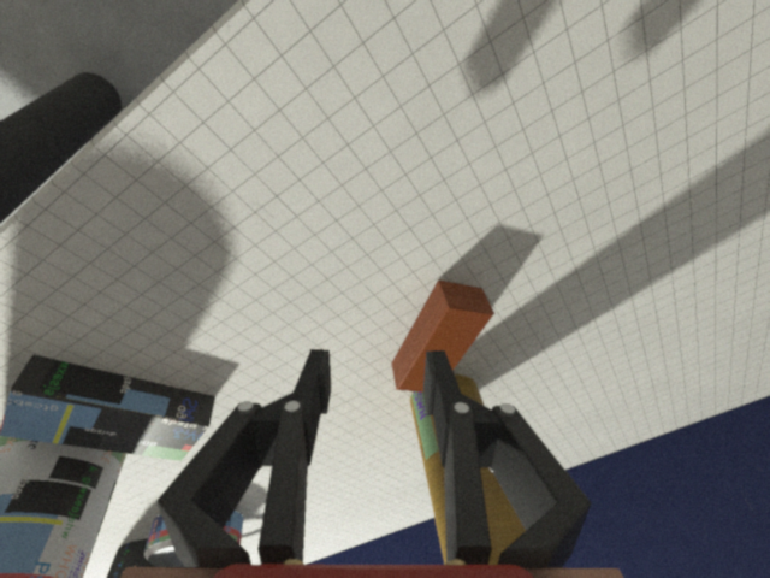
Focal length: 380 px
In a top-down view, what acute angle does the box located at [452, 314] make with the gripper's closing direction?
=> ~72°
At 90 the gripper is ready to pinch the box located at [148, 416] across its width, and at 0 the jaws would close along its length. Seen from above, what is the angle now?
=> ~36°
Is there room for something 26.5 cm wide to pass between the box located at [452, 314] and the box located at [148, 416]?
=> No
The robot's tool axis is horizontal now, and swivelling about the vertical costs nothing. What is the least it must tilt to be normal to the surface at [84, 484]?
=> ~0°
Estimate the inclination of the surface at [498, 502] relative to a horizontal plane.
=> ~90°
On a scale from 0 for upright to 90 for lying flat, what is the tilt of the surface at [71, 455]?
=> ~0°
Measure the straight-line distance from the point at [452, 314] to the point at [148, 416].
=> ~18.8 cm
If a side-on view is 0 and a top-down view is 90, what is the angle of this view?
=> ~47°
